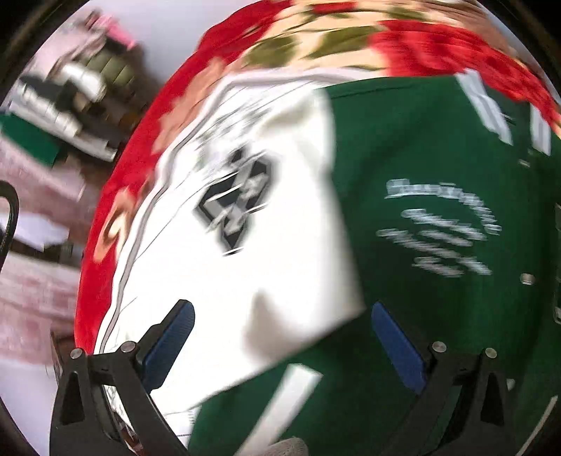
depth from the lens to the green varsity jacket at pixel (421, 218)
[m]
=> 0.154 meters
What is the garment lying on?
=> It is lying on a red and cream fabric with a floral pattern.
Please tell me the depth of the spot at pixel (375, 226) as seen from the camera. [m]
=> 0.170 meters
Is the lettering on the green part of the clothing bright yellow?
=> No, the lettering on the green part is white.
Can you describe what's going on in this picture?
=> A green and white jacket with a dark patch and white lettering is spread out on a floral fabric. Two dark gripper fingers with blue pads reach in from the bottom of the view. A blurry jumble of what looks like clothes or cloth is visible off to the left.
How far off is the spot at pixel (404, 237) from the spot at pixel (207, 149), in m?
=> 0.261 meters
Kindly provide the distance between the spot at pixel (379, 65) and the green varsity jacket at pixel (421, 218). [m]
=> 0.252 meters
